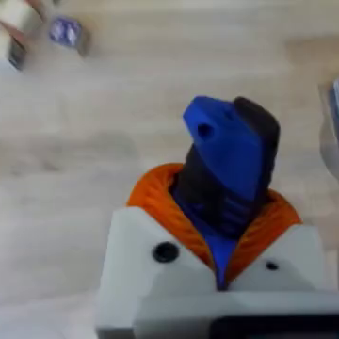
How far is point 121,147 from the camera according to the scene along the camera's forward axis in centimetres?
42.0

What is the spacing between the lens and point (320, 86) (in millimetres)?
427

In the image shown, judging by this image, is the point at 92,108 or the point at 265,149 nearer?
the point at 265,149

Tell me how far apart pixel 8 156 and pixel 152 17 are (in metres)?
0.235

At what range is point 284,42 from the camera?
430 millimetres

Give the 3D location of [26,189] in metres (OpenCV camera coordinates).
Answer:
(-0.159, 0.023, 0.416)

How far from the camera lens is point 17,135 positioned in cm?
42.0

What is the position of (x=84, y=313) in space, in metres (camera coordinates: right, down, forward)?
(-0.094, 0.161, 0.404)

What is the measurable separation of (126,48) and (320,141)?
26.9cm

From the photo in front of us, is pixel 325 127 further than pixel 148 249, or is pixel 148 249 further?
pixel 325 127

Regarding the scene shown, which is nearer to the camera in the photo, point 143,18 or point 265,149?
point 265,149

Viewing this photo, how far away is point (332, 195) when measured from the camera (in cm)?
41.6

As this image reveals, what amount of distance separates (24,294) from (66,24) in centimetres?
30.0

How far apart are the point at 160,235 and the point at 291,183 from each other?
0.313 metres

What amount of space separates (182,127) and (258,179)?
26.8 cm

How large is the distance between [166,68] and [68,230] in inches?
8.82

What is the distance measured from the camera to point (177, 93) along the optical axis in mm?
425

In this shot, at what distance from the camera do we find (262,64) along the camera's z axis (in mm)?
428

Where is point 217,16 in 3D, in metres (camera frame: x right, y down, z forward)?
(0.060, -0.195, 0.431)

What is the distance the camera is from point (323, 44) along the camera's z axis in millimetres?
431

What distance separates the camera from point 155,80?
0.425m
